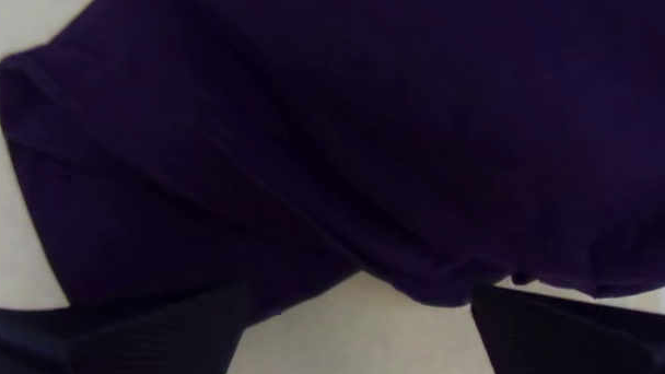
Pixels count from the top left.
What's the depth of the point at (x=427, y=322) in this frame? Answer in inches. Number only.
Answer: 7.5
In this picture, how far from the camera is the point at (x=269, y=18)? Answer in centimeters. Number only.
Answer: 12.4
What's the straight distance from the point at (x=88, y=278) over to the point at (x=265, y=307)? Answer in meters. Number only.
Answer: 0.070
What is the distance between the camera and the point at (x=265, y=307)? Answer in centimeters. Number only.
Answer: 14.2
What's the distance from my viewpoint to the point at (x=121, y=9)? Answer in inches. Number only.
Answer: 4.3
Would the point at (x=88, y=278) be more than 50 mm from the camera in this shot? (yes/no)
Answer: yes
